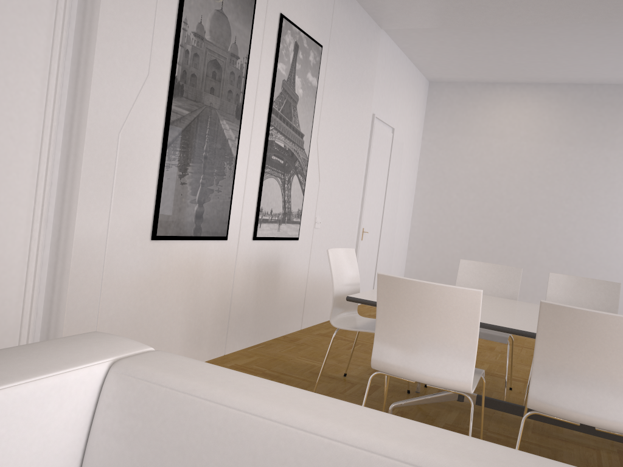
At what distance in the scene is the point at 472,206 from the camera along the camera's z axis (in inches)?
337

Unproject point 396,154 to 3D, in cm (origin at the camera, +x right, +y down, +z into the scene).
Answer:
(124, -98, 784)

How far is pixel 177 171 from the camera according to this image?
3.31 m

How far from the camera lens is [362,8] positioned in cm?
563

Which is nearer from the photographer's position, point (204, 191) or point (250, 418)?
point (250, 418)

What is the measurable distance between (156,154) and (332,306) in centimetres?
142

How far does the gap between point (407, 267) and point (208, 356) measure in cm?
562

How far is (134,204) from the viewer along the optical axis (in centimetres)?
305

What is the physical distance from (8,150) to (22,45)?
494 mm

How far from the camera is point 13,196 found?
2558mm

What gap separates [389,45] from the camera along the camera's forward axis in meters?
6.99

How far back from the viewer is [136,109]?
9.75 feet

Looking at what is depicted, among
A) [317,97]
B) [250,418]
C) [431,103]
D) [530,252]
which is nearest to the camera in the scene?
[250,418]

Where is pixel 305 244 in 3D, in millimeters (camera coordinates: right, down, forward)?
(-55, 207, 5097)

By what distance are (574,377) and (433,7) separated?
424 cm

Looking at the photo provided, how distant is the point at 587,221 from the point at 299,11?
561cm

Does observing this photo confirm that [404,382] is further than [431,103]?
No

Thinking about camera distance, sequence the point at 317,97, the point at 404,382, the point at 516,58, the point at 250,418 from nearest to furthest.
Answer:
the point at 250,418 < the point at 404,382 < the point at 317,97 < the point at 516,58

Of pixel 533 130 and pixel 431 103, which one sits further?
pixel 431 103

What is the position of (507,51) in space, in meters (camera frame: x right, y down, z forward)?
(2.52, -2.20, 6.94)

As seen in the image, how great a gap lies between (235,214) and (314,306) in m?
1.83

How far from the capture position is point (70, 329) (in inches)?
108

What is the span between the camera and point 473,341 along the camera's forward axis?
237 cm
